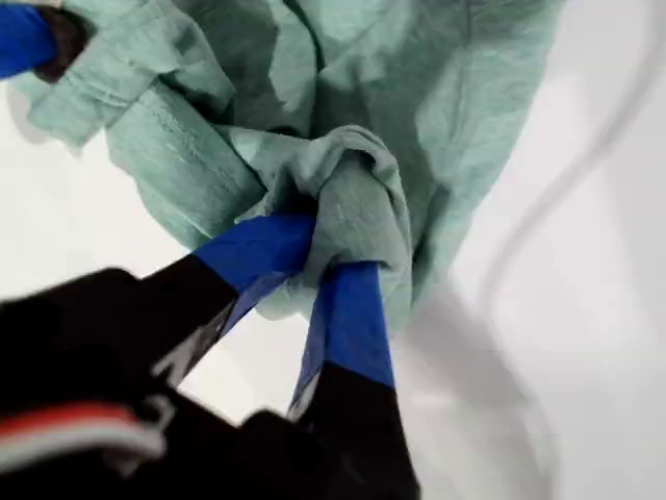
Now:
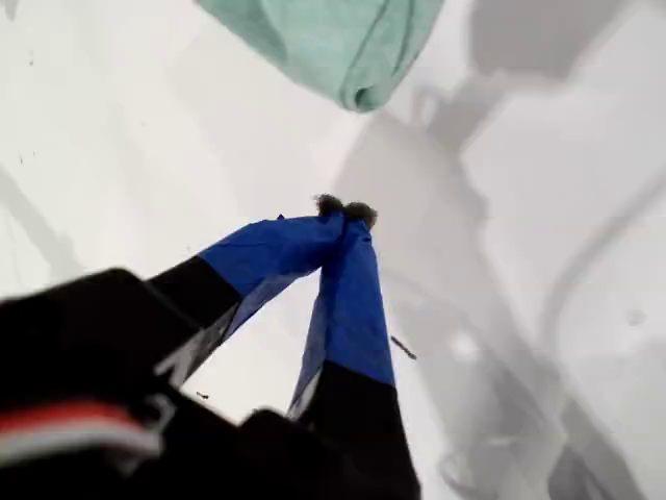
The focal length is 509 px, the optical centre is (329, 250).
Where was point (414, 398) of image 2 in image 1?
out of view
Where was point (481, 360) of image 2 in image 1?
out of view
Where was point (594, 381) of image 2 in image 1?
out of view
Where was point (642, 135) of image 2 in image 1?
[583, 386]
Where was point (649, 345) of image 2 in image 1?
out of view
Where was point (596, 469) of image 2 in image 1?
out of view
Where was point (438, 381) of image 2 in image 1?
out of view
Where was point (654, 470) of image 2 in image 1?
out of view
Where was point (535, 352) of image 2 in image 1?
out of view
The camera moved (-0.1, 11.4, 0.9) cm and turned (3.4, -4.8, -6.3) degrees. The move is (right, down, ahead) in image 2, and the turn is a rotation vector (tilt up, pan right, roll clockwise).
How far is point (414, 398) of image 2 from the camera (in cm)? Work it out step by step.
In image 1: out of view, so can't triangulate
Estimated depth ≈ 24.6 cm
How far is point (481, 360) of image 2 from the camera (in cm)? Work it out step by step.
In image 1: out of view, so can't triangulate
Estimated depth ≈ 22.3 cm
